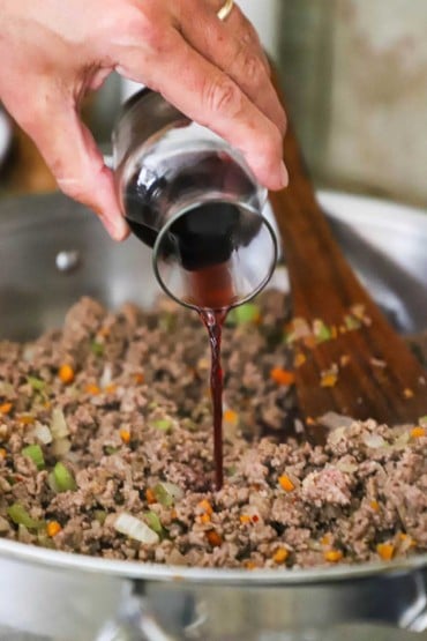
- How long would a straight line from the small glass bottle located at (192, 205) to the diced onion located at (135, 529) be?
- 14 cm
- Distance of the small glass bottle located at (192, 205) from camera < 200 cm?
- yes
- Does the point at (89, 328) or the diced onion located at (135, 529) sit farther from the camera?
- the point at (89, 328)
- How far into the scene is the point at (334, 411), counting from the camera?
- 77 cm
